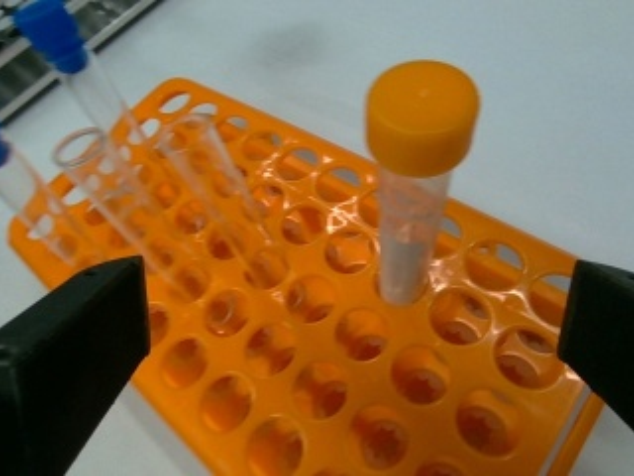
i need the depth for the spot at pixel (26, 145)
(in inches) Estimated at 12.5 in.
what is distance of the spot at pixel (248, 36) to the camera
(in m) About 0.329 m.
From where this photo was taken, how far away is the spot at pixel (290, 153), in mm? I'd say 190 mm.
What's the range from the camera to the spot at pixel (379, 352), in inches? Looks like 5.8 in.
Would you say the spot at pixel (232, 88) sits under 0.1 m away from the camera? no
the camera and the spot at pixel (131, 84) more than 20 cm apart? yes
